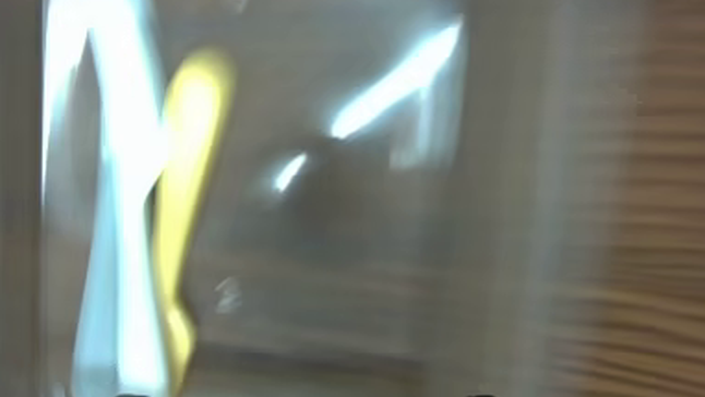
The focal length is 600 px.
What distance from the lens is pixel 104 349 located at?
9.41 inches

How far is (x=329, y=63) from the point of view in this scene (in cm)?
24.0

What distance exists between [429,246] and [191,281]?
100mm

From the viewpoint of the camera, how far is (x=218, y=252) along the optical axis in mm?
245

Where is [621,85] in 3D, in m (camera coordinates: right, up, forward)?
(0.105, 0.044, 0.246)

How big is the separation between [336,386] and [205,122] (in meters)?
0.12

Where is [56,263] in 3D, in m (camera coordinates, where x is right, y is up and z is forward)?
(-0.126, -0.027, 0.242)

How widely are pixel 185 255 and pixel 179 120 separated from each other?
5.6 centimetres

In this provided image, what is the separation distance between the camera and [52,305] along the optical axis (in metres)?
0.24

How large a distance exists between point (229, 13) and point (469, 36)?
3.74 inches

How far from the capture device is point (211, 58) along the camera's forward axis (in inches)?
9.31

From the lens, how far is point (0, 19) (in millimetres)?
231

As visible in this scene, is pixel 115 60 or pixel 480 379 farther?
pixel 480 379

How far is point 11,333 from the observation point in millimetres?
244

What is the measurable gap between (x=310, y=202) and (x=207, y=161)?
45 millimetres

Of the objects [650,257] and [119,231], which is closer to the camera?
[119,231]

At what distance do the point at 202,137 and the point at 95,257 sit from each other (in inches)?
2.63

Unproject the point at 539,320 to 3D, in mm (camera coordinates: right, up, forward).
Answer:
(77, -51, 255)

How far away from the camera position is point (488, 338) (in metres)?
0.26

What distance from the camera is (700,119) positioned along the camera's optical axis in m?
0.25
